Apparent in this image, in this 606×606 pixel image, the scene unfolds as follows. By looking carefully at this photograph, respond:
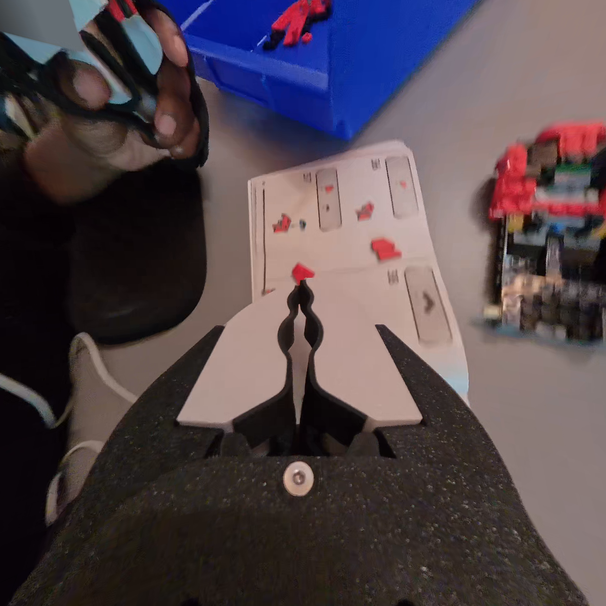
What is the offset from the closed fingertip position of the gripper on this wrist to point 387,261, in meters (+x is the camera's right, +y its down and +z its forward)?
(0.059, -0.019, 0.030)

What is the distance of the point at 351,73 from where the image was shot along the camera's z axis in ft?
0.51

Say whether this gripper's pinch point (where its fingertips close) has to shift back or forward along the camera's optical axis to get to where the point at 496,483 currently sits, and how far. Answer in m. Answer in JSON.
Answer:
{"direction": "back", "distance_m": 0.091}

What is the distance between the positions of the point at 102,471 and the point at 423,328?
147mm

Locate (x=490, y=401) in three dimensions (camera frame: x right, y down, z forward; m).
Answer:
(0.103, 0.054, 0.139)

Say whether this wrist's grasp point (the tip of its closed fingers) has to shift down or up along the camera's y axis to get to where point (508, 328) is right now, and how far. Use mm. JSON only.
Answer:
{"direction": "down", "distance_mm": 23}

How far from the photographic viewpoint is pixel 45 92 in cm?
12.7

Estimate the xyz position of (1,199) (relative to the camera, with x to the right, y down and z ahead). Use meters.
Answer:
(-0.247, -0.084, 0.208)

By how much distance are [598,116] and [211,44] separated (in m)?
0.29

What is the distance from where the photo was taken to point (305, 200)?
0.677 feet

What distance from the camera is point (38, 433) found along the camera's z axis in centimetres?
18.0

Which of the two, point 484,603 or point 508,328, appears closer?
point 484,603

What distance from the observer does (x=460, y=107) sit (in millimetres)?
198

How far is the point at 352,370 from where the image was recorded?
77mm

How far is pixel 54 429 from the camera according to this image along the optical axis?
0.623ft

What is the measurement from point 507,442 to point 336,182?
0.657 feet

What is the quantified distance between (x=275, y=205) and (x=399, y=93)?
0.14 meters

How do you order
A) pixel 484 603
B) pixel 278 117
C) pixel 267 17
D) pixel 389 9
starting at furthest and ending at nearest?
pixel 267 17 → pixel 278 117 → pixel 389 9 → pixel 484 603

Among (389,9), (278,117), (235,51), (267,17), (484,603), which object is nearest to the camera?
(484,603)

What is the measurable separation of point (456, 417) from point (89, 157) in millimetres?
288

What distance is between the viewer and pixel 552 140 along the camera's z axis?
153mm

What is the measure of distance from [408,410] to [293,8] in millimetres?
407

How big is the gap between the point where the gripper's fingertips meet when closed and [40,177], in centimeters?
25.9

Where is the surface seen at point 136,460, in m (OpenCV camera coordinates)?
(-0.037, 0.035, 0.056)

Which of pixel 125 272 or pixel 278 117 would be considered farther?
pixel 278 117

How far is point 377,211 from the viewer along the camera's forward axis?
18.8 cm
